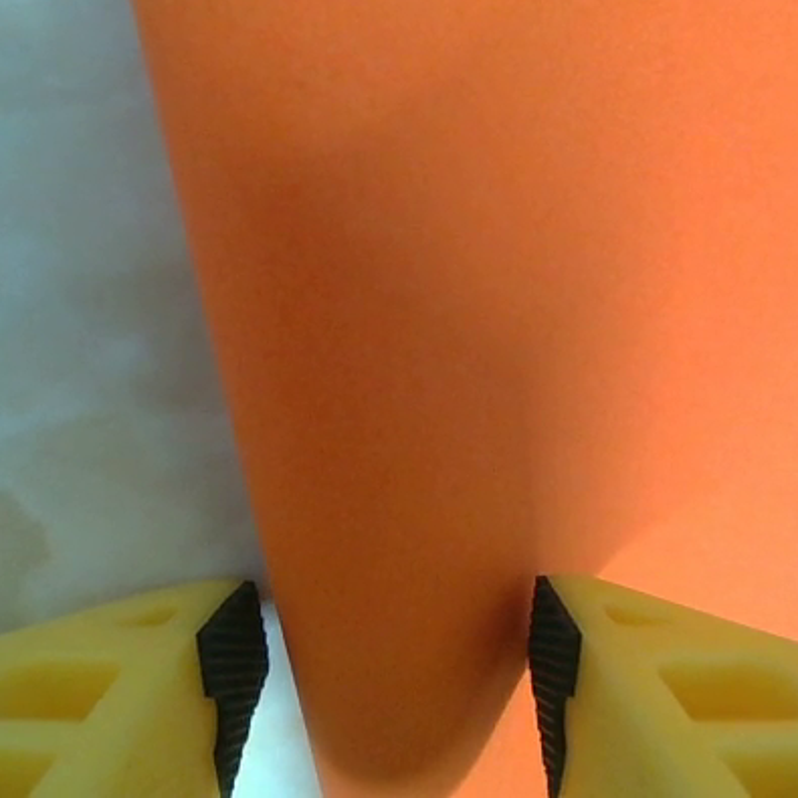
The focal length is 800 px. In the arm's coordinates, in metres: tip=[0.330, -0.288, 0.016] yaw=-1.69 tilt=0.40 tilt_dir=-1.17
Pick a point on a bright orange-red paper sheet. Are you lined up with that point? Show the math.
Bright orange-red paper sheet: pixel (532, 110)
Going straight down, the gripper lands at: (389, 610)
Error right in the picture ≈ 0.015 m
Error up in the picture ≈ 0.057 m
Picture right, in the arm's axes = (cos(yaw), sin(yaw)) = (cos(-1.69), sin(-1.69)) = (-0.119, -0.993)
Picture up, in the arm's axes = (-sin(yaw), cos(yaw)) = (0.993, -0.119)
Move = error right · picture right + error up · picture up = 0.015 · (-0.119, -0.993) + 0.057 · (0.993, -0.119) = (0.055, -0.022) m
New position = tip + move = (0.330, -0.288) + (0.055, -0.022) = (0.385, -0.310) m
Distance to move = √(0.055² + (-0.022)²) = 0.059 m
Lined up (within 0.02 m)? 0.059 ≥ 0.02, so no
